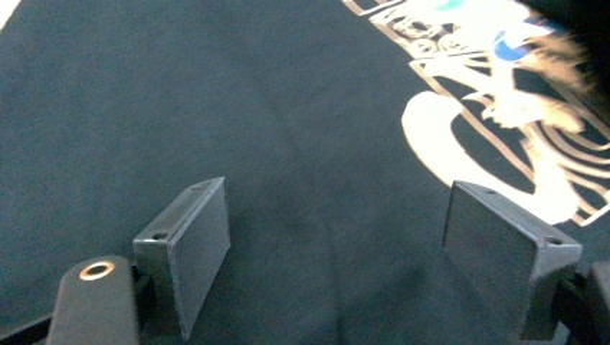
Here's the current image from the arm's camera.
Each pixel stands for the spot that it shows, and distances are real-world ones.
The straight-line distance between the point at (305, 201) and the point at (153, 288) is 0.07 m.
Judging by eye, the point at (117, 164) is 0.11 m from the camera.
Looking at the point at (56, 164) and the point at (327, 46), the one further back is the point at (327, 46).
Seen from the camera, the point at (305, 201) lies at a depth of 0.12 m.
